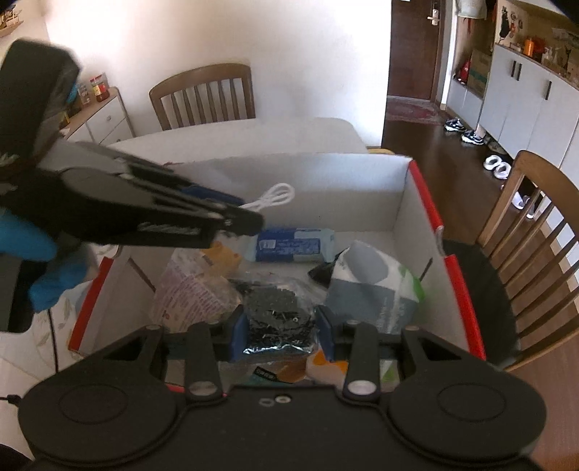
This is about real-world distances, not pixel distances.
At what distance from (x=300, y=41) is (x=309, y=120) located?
2.245 ft

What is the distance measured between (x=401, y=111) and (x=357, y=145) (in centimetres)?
234.6

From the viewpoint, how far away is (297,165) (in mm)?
258

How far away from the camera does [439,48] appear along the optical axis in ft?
6.18

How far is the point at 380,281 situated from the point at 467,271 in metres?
0.61

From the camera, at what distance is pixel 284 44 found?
0.90 meters

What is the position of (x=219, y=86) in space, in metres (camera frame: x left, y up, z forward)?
(0.282, 0.710, 1.015)

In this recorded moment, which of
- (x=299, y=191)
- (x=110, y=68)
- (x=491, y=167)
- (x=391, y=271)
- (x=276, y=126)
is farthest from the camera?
(x=491, y=167)

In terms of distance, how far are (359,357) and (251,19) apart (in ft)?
4.00

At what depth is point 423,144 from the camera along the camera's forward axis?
6.078 ft

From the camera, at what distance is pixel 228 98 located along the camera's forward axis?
1059 millimetres

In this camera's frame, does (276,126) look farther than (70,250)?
Yes

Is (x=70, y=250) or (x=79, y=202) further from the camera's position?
(x=70, y=250)

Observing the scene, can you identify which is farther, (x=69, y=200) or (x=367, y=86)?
(x=367, y=86)

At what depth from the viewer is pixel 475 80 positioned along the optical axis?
62.47 inches

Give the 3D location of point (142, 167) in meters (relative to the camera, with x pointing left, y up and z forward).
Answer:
(0.097, 0.055, 0.162)

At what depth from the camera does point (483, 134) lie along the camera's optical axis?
69.51 inches

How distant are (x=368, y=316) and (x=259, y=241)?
6.39 inches

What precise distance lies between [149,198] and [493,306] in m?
0.76

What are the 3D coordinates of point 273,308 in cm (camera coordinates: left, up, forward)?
(0.5, -3.0, 13.1)

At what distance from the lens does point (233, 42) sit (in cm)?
88.4

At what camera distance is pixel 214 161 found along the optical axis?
258mm

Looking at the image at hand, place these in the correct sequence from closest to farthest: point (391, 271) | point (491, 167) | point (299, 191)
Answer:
point (391, 271), point (299, 191), point (491, 167)
